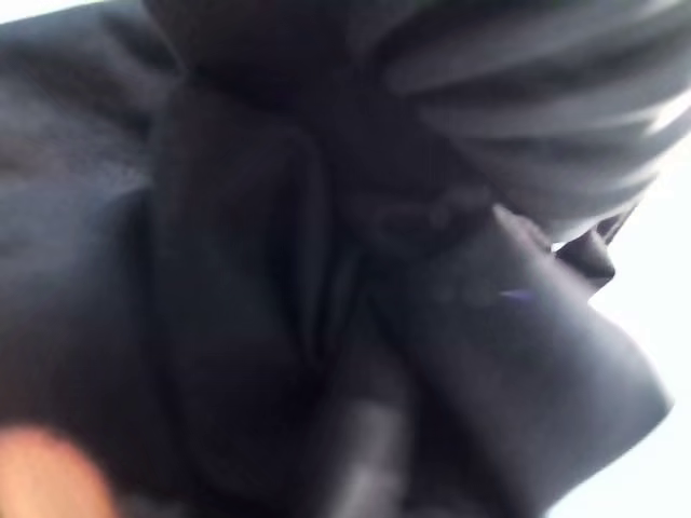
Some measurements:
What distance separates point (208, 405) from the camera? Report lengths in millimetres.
64mm
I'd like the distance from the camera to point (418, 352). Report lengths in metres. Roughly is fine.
0.06m
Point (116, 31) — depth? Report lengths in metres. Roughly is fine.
0.09m
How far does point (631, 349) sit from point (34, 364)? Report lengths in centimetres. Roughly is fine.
11cm
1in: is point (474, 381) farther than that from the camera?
Yep
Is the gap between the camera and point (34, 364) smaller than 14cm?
Yep
